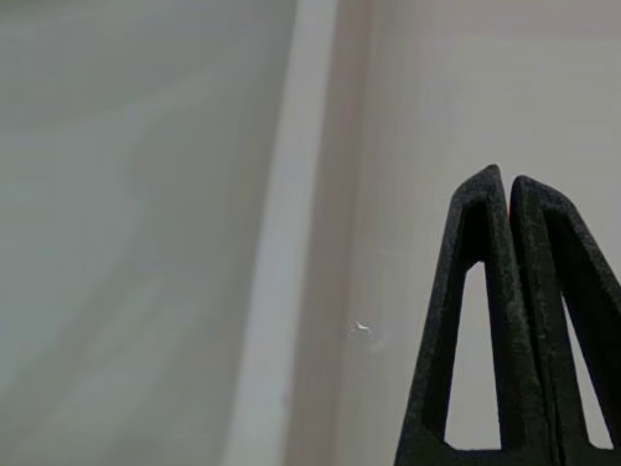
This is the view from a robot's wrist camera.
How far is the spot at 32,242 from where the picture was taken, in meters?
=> 0.377 m
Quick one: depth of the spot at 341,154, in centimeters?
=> 29.0 cm
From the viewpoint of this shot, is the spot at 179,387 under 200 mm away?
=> no
